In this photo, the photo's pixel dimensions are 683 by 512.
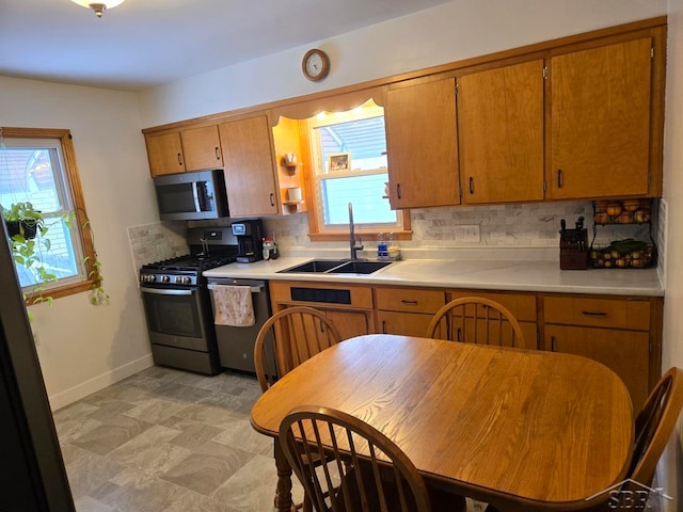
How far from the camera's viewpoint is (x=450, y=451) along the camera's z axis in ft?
3.61

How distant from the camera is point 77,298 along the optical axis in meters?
3.40

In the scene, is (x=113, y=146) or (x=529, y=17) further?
(x=113, y=146)

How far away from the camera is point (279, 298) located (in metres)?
3.15

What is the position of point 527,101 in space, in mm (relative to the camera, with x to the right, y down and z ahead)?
(1016, -841, 2346)

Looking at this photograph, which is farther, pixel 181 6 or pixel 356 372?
pixel 181 6

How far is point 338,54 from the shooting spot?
113 inches

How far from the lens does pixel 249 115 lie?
3.28 m

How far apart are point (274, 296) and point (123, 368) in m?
1.65

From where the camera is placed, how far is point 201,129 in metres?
3.52

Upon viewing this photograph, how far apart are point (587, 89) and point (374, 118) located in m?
1.45

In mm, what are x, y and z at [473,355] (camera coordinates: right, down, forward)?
(502, 380, 1638)

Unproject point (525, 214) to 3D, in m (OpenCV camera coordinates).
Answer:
(1.18, -0.26, 2.75)

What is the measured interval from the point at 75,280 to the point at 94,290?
162mm

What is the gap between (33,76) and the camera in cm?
308

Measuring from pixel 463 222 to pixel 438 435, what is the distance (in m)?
2.03

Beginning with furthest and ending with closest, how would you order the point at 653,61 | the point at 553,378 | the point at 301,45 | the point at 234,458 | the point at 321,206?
1. the point at 321,206
2. the point at 301,45
3. the point at 234,458
4. the point at 653,61
5. the point at 553,378

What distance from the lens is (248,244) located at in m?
3.67

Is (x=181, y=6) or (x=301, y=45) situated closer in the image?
(x=181, y=6)

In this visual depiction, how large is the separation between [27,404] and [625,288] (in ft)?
7.45

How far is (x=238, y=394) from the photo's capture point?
3191 millimetres

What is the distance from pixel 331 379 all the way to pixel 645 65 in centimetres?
206

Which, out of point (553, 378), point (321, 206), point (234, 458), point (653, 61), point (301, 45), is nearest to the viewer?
point (553, 378)
